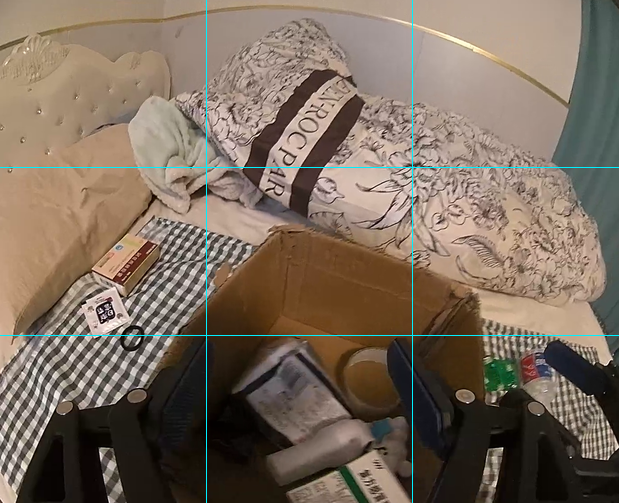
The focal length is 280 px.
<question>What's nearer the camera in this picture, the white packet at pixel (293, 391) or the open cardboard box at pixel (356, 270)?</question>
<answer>the white packet</answer>
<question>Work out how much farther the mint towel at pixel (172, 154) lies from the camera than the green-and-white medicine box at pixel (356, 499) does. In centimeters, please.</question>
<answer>37.2 cm</answer>
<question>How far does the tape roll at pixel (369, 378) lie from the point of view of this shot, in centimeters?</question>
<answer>31.2 cm</answer>
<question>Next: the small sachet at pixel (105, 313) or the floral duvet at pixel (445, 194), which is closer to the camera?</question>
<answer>the small sachet</answer>
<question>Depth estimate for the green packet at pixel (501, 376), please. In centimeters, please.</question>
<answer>31.8 cm</answer>
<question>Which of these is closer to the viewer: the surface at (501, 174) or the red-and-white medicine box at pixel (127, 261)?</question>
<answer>the red-and-white medicine box at pixel (127, 261)</answer>
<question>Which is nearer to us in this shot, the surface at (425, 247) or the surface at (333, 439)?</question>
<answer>the surface at (333, 439)</answer>
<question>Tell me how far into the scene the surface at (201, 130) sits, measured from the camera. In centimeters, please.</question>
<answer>53.7 cm</answer>
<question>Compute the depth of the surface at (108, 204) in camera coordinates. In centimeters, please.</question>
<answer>40.8 cm</answer>
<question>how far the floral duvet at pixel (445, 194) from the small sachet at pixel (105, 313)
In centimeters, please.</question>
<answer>59.0 cm</answer>
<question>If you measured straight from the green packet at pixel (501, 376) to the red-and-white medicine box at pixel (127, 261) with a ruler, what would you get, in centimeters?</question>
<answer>61.1 cm</answer>
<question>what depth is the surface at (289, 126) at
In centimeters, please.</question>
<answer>43.7 cm</answer>
